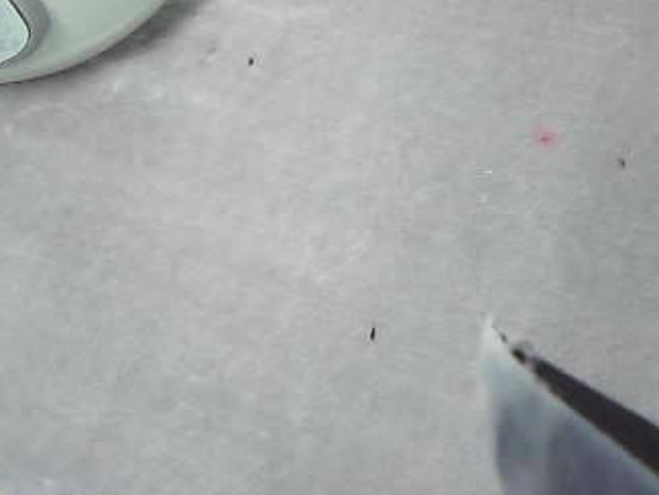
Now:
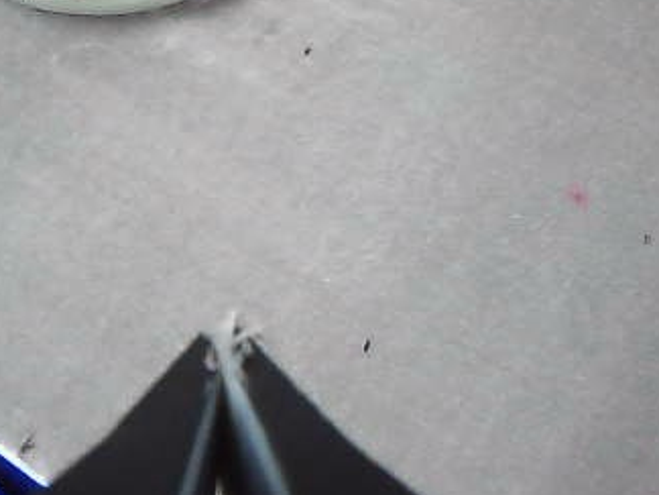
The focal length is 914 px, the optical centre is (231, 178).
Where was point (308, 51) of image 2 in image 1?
[251, 61]
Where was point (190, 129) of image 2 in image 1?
[154, 164]
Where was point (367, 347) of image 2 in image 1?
[373, 335]
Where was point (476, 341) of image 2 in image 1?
[478, 303]
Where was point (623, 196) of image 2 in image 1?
[589, 127]
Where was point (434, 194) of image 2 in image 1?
[404, 170]
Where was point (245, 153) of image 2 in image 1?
[213, 175]
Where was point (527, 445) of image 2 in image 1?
hidden
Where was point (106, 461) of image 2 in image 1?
on the gripper
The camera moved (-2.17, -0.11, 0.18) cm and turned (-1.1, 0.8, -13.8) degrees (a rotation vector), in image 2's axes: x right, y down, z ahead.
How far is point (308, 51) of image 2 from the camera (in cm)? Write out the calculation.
In image 1: (251, 61)
Lens distortion: small
With the camera's turn undone = (251, 61) rotated by (1.1, -0.8, 13.8) degrees = (268, 50)
Shift in x = 268 − 308 = -40 px
Pixels from centre = 268 − 231 = 37 px
Depth = (focal length × move right − pixels from centre × move ahead) ÷ shift = (914 × (-2.17) − 37 × 0.18) ÷ (-40) = (-1983.38 − 6.66) ÷ (-40) = -1990.04 ÷ (-40) = 49.8 cm
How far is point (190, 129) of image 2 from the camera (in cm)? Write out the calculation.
In image 1: (154, 164)
Lens distortion: small
With the camera's turn undone = (154, 164) rotated by (1.1, -0.8, 13.8) degrees = (149, 127)
Shift in x = 149 − 190 = -41 px
Pixels from centre = 149 − 231 = -82 px
Depth = (focal length × move right − pixels from centre × move ahead) ÷ shift = (914 × (-2.17) − (-82) × 0.18) ÷ (-41) = (-1983.38 − (-14.76)) ÷ (-41) = -1968.62 ÷ (-41) = 48.0 cm
